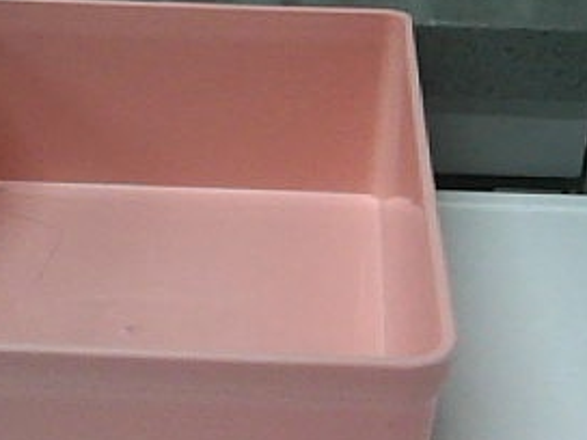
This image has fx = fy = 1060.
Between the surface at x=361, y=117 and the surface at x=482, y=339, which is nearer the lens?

the surface at x=482, y=339

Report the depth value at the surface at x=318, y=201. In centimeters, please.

57.4 centimeters

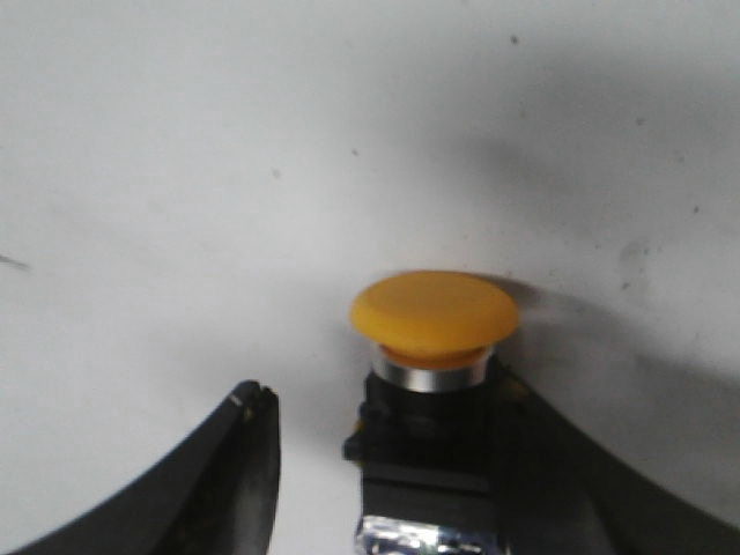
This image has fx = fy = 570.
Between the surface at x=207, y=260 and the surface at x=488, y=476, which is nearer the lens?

the surface at x=488, y=476

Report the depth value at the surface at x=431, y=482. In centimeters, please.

13.1 centimeters

